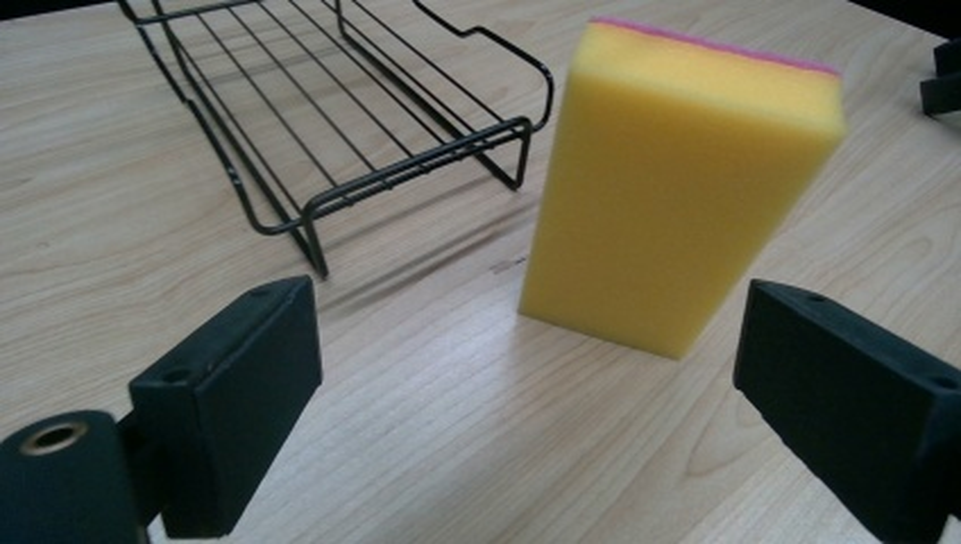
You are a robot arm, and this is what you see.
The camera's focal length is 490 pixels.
For the sponge to come late in a sideways sweep across the picture, which side should the sweep start on, left or right?
left
If the gripper is at the image centre, which way, left or right, must it move in the image to reach the sponge?
right
